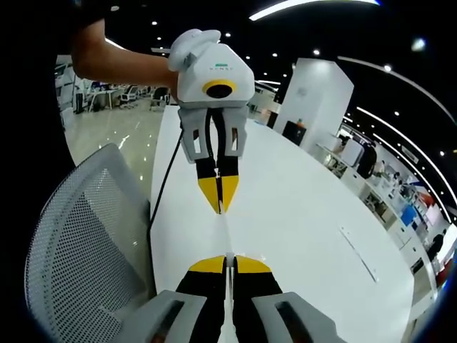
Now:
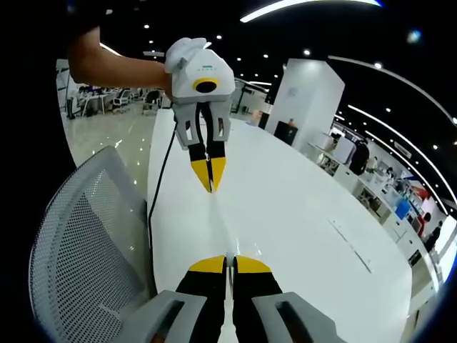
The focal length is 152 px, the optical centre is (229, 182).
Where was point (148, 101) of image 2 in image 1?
[156, 97]
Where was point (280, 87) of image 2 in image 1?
[290, 87]
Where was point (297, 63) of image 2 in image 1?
[306, 62]
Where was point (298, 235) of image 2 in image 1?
[305, 241]
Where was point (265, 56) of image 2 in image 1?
[275, 55]
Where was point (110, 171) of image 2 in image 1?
[111, 170]
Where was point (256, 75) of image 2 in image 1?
[265, 74]
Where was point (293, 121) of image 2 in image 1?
[301, 122]
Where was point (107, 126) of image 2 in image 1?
[114, 121]
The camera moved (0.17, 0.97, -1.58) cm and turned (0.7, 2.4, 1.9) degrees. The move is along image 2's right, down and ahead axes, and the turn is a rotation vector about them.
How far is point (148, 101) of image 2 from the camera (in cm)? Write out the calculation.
Match in image 1: (156, 97)
Lens distortion: too large to triangulate
Estimated depth ~ 387.3 cm
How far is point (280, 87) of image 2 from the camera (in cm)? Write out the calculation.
Match in image 1: (290, 87)
Lens distortion: too large to triangulate
Estimated depth ~ 255.3 cm
